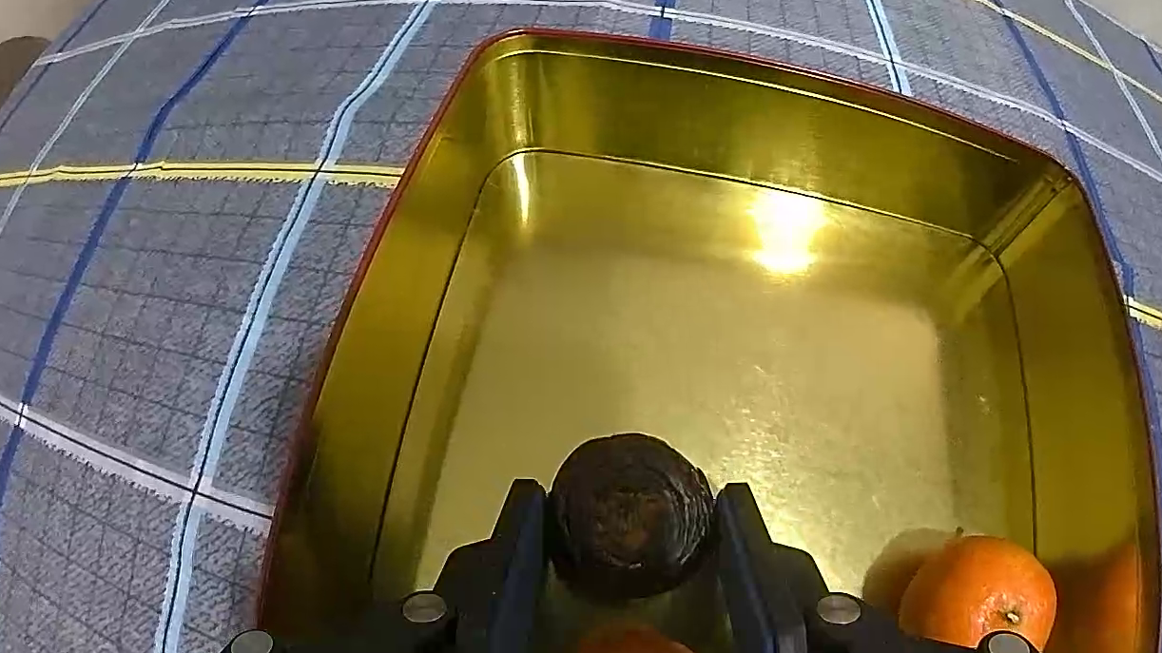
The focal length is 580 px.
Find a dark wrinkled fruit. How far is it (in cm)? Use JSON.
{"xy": [632, 514], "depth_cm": 11.2}
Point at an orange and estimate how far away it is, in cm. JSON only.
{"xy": [981, 587], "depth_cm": 9.9}
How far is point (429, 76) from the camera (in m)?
0.192
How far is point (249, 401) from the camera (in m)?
0.136
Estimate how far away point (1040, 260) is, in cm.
14.7
